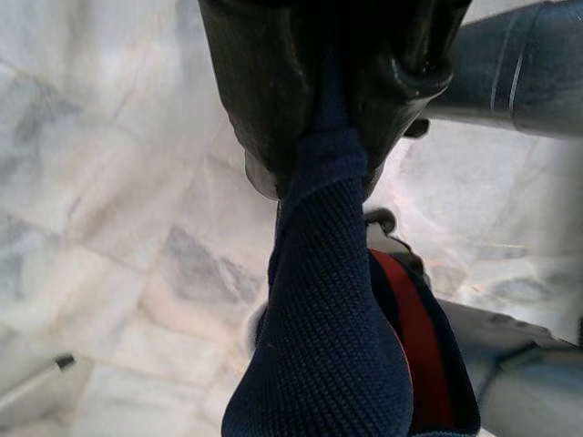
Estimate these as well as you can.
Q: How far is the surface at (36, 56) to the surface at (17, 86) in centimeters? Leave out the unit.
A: 6.9
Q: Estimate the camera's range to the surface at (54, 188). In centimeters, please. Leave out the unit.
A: 74.4
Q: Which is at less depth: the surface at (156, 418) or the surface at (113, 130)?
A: surface at (113, 130)
